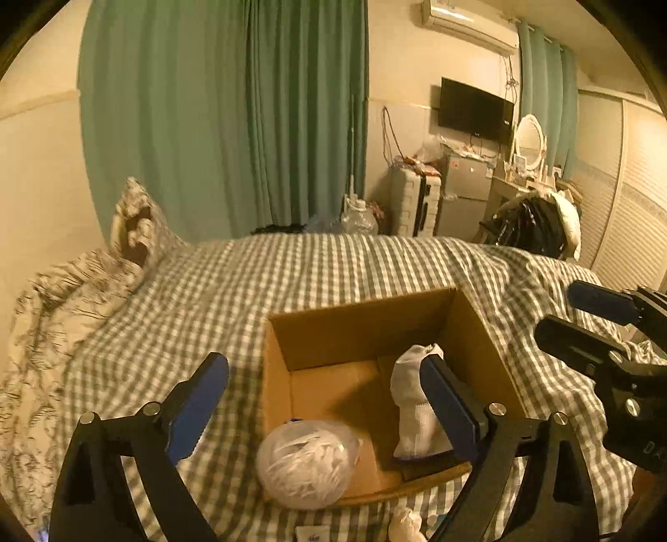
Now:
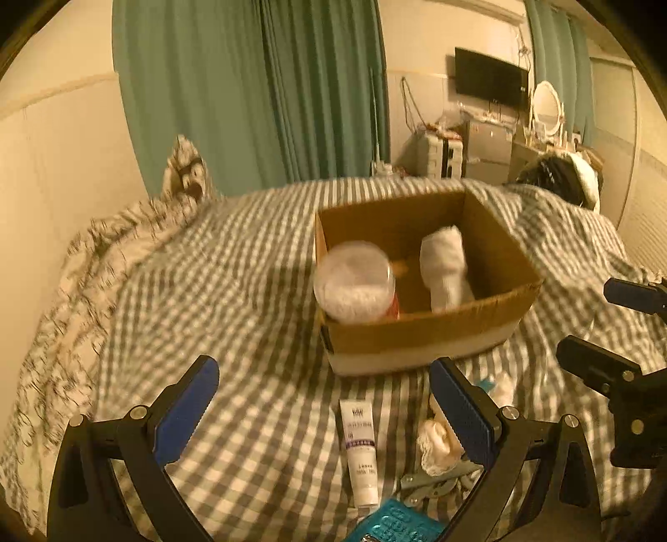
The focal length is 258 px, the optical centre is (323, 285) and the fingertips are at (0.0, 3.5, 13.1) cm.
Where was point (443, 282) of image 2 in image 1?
[415, 411]
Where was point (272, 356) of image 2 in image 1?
[222, 484]
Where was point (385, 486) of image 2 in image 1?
out of view
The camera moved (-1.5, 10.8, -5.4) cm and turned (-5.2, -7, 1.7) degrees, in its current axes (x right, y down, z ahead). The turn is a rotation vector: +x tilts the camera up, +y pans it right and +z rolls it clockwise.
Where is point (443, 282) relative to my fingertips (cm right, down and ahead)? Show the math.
Match in image 1: (415, 411)
Lens distortion: too large to triangulate
Estimated depth ≈ 27.7 cm
Right of the camera ≈ 13.9 cm
Down from the camera ≈ -0.5 cm
Offset = (right, down, depth) - fingertips = (13.9, -0.5, 27.7) - (0.0, 3.5, 13.1) = (13.9, -4.0, 14.6) cm
Between the fingers? no
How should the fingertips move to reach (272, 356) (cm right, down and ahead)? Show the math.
Match in image 1: (222, 484)
Lens distortion: too large to triangulate
Estimated depth ≈ 27.2 cm
Right of the camera ≈ -5.7 cm
Down from the camera ≈ 7.8 cm
Offset = (right, down, depth) - fingertips = (-5.7, 7.8, 27.2) - (0.0, 3.5, 13.1) = (-5.7, 4.3, 14.1) cm
Between the fingers? no
